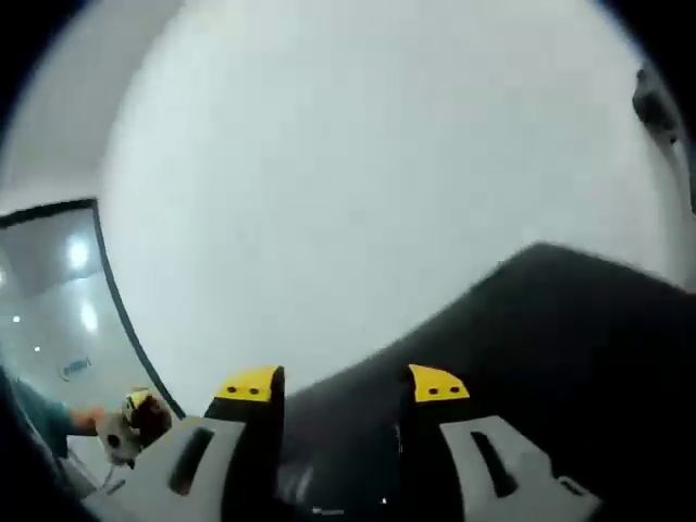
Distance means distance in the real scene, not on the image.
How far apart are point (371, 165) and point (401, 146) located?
5.4 cm

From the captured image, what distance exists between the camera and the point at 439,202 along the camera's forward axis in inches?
11.55

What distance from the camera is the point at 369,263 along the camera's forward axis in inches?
13.43

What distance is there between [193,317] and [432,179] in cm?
64.7

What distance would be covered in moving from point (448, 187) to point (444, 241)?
0.253 ft

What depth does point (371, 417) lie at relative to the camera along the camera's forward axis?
19.4cm

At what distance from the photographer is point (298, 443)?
0.713ft

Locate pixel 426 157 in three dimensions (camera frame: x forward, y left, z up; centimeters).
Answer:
(28.5, -11.2, 14.5)

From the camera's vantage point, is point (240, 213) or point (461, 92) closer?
point (461, 92)

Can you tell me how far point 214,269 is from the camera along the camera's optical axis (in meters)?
0.45

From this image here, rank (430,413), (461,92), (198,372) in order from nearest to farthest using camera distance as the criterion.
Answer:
(430,413), (461,92), (198,372)

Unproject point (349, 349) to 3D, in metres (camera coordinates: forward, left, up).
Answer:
(0.376, -0.004, -0.155)

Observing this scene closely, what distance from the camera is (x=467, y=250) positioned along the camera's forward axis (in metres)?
0.29

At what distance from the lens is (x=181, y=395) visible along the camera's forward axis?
672 millimetres

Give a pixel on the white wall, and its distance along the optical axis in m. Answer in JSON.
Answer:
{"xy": [359, 163], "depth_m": 0.317}

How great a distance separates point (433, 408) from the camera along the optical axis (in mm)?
65

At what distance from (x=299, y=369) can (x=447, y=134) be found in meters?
0.49

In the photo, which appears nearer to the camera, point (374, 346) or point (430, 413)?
point (430, 413)

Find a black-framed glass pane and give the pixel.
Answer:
(65, 305)
